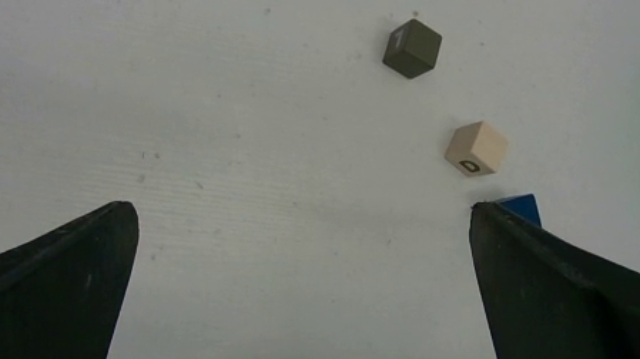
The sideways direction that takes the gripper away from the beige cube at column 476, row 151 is left.
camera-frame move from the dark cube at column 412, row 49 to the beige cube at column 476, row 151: 5 centimetres right, 7 centimetres down and 1 centimetre forward
